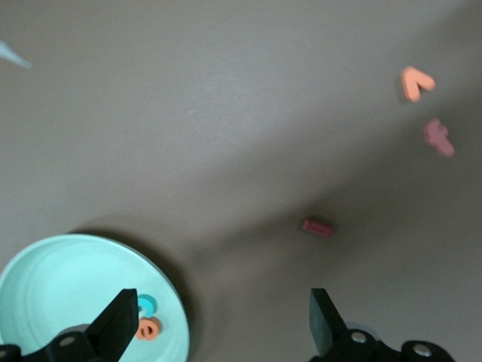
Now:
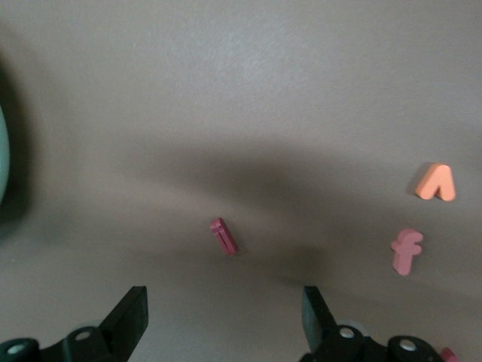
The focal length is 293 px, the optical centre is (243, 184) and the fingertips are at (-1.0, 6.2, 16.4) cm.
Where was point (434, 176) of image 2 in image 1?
[407, 79]
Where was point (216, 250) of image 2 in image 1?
[320, 239]
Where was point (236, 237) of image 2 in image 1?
[325, 221]
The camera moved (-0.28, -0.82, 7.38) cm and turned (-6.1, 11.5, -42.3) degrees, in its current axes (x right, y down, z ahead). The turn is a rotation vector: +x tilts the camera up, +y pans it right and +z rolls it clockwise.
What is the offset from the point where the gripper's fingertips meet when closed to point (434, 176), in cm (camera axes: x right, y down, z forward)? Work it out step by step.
In image 1: (407, 79)
Lens distortion: small
Without the rotation = (407, 79) rotated by (6.1, -11.5, 42.3) degrees = (378, 167)
Shift in x = 378 - 434 = -56 px
Pixels from centre = 378 - 243 = 135 px
Depth = (focal length · move right - pixels from centre · move ahead) / shift = (293 · (-0.28) - 135 · 7.38) / (-56) = (-82.04 - 996.3) / (-56) = -1078.34 / (-56) = 19.3 cm
Right of the camera = (x - centre x) · depth / focal length = (434 - 243) · 19.3 / 293 = 12.6 cm
Down from the camera = (y - centre y) · depth / focal length = (176 - 184) · 19.3 / 293 = -0.5 cm
From the fingertips = (right, down, depth) - fingertips = (12.6, -0.5, 19.3) - (-1.0, 6.2, 16.4) = (13.6, -6.7, 2.9) cm
Is that point where the fingertips would close? no
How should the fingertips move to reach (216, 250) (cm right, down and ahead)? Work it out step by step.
In image 1: (320, 239)
Lens distortion: small
Without the rotation = (320, 239) rotated by (6.1, -11.5, 42.3) degrees = (220, 225)
Shift in y = 225 - 250 = -25 px
Pixels from centre = 225 - 184 = 41 px
Depth = (focal length · move down - pixels from centre · move ahead) / shift = (293 · (-0.82) - 41 · 7.38) / (-25) = (-240.26 - 302.58) / (-25) = -542.84 / (-25) = 21.7 cm
Right of the camera = (x - centre x) · depth / focal length = (216 - 243) · 21.7 / 293 = -2.0 cm
Down from the camera = (y - centre y) · depth / focal length = (250 - 184) · 21.7 / 293 = 4.9 cm
From the fingertips = (right, down, depth) - fingertips = (-2.0, 4.9, 21.7) - (-1.0, 6.2, 16.4) = (-1.0, -1.3, 5.3) cm
Is that point where the fingertips would close? no
